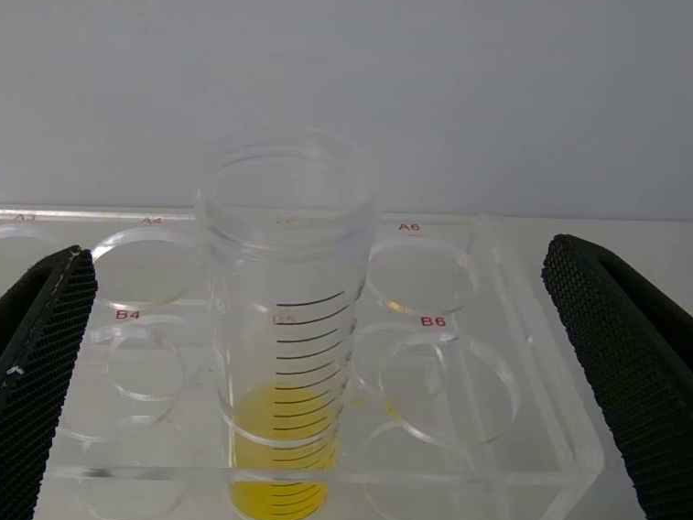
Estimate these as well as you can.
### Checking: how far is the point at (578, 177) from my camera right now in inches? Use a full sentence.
The point at (578, 177) appears at a camera distance of 11.7 inches.

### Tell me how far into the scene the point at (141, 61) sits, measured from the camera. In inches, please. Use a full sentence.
The distance between the lens and the point at (141, 61) is 9.3 inches.

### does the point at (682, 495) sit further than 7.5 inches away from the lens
No.

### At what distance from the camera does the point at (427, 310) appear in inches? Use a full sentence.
Along the camera's viewing axis, the point at (427, 310) is 9.7 inches out.

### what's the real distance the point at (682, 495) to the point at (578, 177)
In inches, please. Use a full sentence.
The real-world distance between the point at (682, 495) and the point at (578, 177) is approximately 9.1 inches.

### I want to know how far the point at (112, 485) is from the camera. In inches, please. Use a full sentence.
Along the camera's viewing axis, the point at (112, 485) is 6.6 inches out.

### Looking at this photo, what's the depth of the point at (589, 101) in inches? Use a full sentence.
The point at (589, 101) is at a depth of 10.7 inches.

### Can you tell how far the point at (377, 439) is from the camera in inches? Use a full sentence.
The distance from the camera to the point at (377, 439) is 7.7 inches.

